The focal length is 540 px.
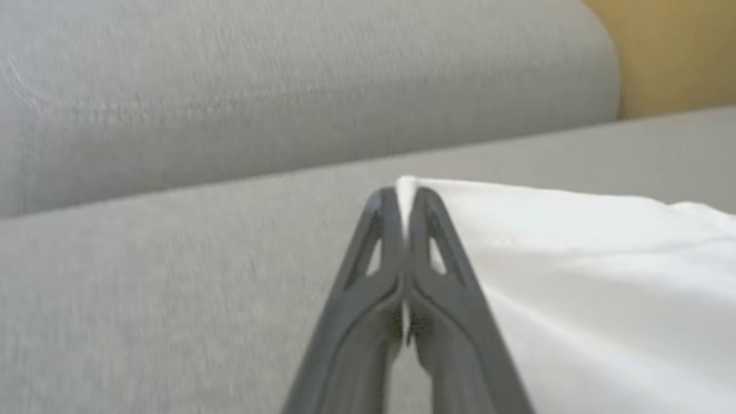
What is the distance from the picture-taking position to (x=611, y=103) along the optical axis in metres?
0.53

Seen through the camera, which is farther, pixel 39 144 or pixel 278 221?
pixel 39 144

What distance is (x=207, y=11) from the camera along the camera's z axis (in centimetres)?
39.3

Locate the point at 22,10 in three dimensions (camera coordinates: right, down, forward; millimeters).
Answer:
(-247, -141, 387)

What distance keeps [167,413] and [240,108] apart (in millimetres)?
227

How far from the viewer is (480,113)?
0.45m

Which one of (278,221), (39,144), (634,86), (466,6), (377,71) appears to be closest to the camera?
(278,221)

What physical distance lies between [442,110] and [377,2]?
104 millimetres

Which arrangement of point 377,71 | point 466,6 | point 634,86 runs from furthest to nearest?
point 634,86
point 466,6
point 377,71

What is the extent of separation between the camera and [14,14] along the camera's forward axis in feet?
1.27

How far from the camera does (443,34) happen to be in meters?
0.44

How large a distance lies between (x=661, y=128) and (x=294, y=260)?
292 mm

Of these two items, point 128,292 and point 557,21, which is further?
point 557,21

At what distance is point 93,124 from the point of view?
34.7cm

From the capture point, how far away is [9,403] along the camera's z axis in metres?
0.19

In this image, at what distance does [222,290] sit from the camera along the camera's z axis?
23.1 centimetres

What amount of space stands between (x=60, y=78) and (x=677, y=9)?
541 millimetres

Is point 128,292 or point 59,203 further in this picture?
point 59,203

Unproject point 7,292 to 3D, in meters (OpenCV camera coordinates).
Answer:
(-0.141, 0.033, 0.222)

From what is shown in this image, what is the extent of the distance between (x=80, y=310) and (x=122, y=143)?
163mm

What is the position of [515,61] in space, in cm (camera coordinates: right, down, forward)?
(12.8, -12.6, 45.5)

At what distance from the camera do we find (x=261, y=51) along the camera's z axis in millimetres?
386

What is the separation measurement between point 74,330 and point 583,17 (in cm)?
50.7
